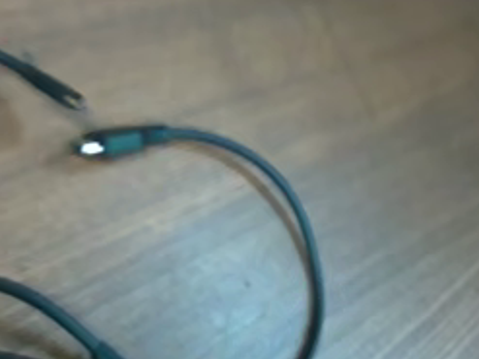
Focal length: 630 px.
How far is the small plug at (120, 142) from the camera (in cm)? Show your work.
Actual span ~ 4.9 cm
Edges: (74, 147), (168, 137)
Span in pixels = sqrt((168 - 74)**2 + (147 - 137)**2) = 95 px
Distance = focal length * actual span / span in pixels = 630 * 4.9 / 95 = 32.5 cm
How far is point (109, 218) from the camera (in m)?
0.30
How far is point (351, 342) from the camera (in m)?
0.35
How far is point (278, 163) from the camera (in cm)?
37.1
